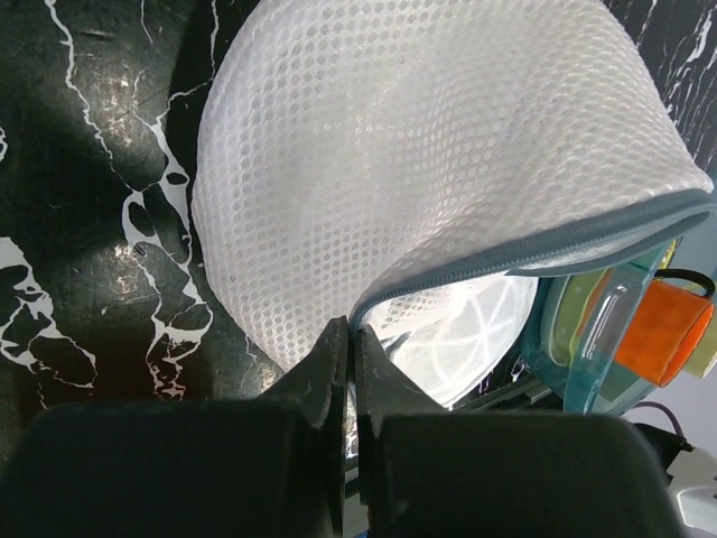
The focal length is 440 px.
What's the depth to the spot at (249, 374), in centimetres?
22.3 cm.

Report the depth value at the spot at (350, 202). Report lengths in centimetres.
16.4 cm.

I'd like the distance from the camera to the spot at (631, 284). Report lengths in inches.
12.0 in.

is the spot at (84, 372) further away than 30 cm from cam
No.

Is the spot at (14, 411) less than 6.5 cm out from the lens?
No.

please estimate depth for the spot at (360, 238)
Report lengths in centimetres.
16.3 cm.

